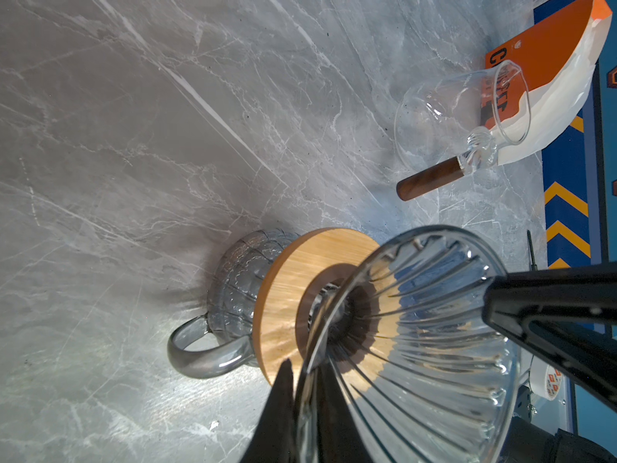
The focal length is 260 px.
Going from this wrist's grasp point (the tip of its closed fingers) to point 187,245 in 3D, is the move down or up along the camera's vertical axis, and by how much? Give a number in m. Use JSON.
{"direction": "up", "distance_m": 0.038}

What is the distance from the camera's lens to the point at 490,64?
0.426 meters

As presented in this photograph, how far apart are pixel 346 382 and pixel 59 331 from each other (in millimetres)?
189

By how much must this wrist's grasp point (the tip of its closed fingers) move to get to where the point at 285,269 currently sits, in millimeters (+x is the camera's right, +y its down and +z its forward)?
(-11, -30, 41)

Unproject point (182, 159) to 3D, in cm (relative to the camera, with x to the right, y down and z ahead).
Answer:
(-10.1, -5.4, 20.6)

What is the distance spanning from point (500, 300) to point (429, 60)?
364mm

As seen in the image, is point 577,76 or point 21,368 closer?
point 21,368

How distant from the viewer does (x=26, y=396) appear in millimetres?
164

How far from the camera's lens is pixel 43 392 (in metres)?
0.168

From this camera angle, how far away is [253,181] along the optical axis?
23.6 centimetres

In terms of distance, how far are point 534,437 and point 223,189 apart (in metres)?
0.576

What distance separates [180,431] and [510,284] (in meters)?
0.249

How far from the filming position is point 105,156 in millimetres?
181

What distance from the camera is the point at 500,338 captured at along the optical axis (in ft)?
0.436

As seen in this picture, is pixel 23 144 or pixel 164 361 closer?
pixel 23 144

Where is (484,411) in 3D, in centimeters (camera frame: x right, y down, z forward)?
(8.6, 8.2, 13.0)

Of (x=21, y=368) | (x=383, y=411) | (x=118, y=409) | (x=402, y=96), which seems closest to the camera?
(x=383, y=411)

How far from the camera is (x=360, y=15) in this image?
296mm

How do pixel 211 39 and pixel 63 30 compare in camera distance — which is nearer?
pixel 63 30

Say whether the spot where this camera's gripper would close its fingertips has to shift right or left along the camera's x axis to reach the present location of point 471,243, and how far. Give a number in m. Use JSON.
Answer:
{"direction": "right", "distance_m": 0.076}

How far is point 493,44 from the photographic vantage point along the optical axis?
1.469 feet

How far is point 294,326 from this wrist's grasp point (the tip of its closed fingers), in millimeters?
43

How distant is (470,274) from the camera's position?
0.417 ft

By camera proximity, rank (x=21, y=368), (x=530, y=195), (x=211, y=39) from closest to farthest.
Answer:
(x=21, y=368)
(x=211, y=39)
(x=530, y=195)

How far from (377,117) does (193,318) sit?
0.924ft

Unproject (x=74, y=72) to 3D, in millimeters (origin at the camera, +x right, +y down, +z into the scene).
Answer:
(-158, -101, 171)
